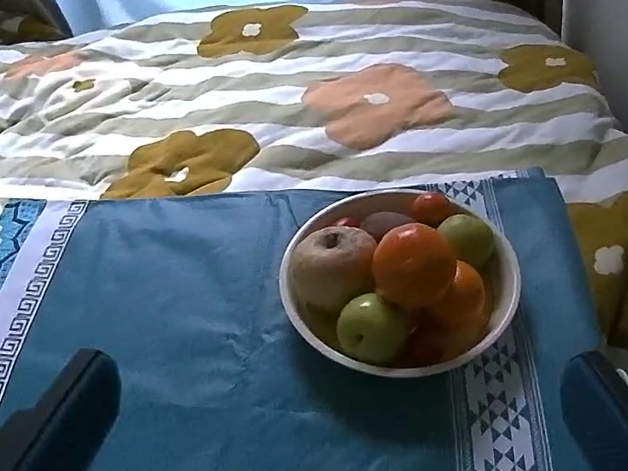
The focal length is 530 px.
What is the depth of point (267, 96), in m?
1.055
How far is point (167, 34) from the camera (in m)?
1.327
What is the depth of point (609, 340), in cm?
64.9
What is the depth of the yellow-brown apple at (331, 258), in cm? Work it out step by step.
Real size ~ 7.2 cm
Edge pixels: (331, 225), (331, 313)
Size in the image = 313 - 225 = 88 px
Distance = focal length * real size / size in the image = 530 * 7.2 / 88 = 43.4 cm
